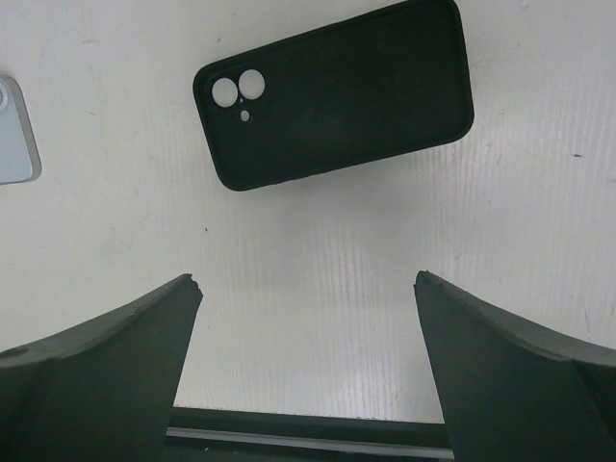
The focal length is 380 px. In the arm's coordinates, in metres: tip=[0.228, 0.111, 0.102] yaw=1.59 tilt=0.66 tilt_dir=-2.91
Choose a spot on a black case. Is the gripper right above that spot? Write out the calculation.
Black case: pixel (369, 87)
Where the gripper would land: (331, 230)
Error right in the image: about 0.021 m
Error up in the image: about 0.084 m
Image right, in the arm's axes = (cos(yaw), sin(yaw)) = (cos(1.59), sin(1.59)) = (-0.019, 1.000)
Image up, in the arm's axes = (-sin(yaw), cos(yaw)) = (-1.000, -0.019)
Move = error right * image right + error up * image up = 0.021 * (-0.019, 1.000) + 0.084 * (-1.000, -0.019) = (-0.084, 0.019) m
Goal = tip + move = (0.228, 0.111) + (-0.084, 0.019) = (0.144, 0.130) m
Distance to move = sqrt((-0.084)^2 + 0.019^2) = 0.086 m
Lined up (within 0.02 m)? 0.086 >= 0.02, so no
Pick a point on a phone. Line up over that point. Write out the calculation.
Phone: pixel (20, 163)
Where the gripper would land: (331, 230)
Error right in the image: about -0.216 m
Error up in the image: about 0.043 m
Image right, in the arm's axes = (cos(yaw), sin(yaw)) = (cos(1.59), sin(1.59)) = (-0.019, 1.000)
Image up, in the arm's axes = (-sin(yaw), cos(yaw)) = (-1.000, -0.019)
Move = error right * image right + error up * image up = -0.216 * (-0.019, 1.000) + 0.043 * (-1.000, -0.019) = (-0.039, -0.217) m
Goal = tip + move = (0.228, 0.111) + (-0.039, -0.217) = (0.189, -0.106) m
Distance to move = sqrt((-0.039)^2 + (-0.217)^2) = 0.220 m
Lined up before the move (within 0.02 m)? 0.220 >= 0.02, so no
